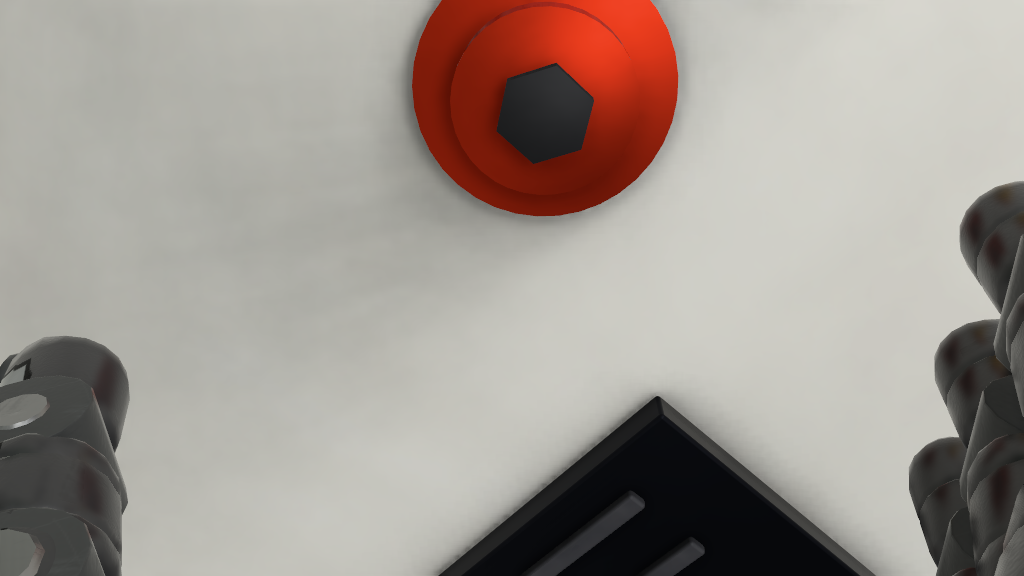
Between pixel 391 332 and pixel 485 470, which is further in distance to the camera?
pixel 485 470

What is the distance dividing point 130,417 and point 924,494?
378 mm

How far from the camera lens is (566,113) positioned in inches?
11.11

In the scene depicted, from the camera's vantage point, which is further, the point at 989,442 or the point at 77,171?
the point at 77,171

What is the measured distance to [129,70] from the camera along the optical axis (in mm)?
328

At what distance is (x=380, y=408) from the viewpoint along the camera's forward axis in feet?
1.309

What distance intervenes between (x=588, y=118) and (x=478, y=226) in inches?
3.39

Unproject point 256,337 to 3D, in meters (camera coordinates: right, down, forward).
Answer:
(-0.121, 0.023, 0.383)

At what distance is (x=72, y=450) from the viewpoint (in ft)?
0.354

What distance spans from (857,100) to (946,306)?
4.27 inches

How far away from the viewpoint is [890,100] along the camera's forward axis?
323 millimetres

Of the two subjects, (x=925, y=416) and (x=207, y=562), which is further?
(x=207, y=562)

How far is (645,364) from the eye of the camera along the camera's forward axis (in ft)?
1.255

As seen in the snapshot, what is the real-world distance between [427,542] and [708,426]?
6.43 inches

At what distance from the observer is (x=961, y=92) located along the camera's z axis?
0.321m

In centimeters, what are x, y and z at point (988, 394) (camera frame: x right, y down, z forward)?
(6.4, 1.4, 10.9)

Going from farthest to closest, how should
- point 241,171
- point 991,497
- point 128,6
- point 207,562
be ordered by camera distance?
1. point 207,562
2. point 241,171
3. point 128,6
4. point 991,497

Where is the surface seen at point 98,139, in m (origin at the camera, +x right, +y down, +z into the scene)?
(-0.174, -0.063, 0.341)

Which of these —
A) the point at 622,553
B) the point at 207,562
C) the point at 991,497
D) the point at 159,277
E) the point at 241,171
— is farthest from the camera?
the point at 207,562

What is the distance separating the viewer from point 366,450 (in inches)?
16.18

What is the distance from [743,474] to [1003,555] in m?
0.349

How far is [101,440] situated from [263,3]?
24.0 cm

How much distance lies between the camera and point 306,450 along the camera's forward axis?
412mm
